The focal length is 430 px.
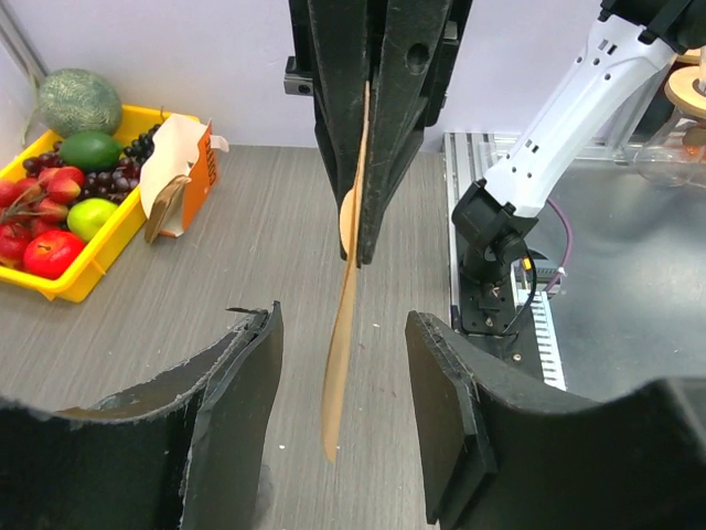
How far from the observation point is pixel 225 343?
10.7cm

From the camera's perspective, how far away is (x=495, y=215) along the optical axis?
48.0 cm

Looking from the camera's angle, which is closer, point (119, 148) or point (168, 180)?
point (168, 180)

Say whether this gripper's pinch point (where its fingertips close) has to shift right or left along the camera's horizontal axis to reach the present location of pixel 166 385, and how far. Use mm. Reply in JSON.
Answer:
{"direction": "left", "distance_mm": 32}

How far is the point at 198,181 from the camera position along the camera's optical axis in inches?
26.02

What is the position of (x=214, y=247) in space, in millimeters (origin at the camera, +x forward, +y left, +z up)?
(650, 209, 29)

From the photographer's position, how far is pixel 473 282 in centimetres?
58.2

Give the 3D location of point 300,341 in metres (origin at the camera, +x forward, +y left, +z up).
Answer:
(0.552, 0.068, -0.095)

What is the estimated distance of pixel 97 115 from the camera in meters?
0.69

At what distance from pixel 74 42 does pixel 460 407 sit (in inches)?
35.19

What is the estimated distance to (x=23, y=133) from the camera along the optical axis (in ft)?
2.45

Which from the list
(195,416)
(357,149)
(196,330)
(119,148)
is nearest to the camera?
(195,416)

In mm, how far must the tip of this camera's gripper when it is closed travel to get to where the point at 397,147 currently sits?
70

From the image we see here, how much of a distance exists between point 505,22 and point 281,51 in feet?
1.14

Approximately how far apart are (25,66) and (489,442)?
3.156 feet

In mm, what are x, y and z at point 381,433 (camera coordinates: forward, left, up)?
(482, -30, -185)

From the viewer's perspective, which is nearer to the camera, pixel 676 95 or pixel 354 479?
pixel 354 479

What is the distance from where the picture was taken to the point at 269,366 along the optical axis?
133mm

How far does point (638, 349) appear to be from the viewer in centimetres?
53.2

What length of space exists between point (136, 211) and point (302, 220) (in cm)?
24.9

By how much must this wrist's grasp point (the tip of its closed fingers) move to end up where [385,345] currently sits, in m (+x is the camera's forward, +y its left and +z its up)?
(0.398, -0.043, -0.080)

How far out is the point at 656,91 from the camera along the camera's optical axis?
661 mm

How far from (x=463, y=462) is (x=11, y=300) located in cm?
72.4

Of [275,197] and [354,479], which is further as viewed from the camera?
[275,197]

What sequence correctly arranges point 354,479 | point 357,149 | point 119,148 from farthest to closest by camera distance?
point 119,148 → point 354,479 → point 357,149

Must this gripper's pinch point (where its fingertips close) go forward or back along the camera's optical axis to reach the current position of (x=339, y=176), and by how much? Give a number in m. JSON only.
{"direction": "forward", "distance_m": 0.023}

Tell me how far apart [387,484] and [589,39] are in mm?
477
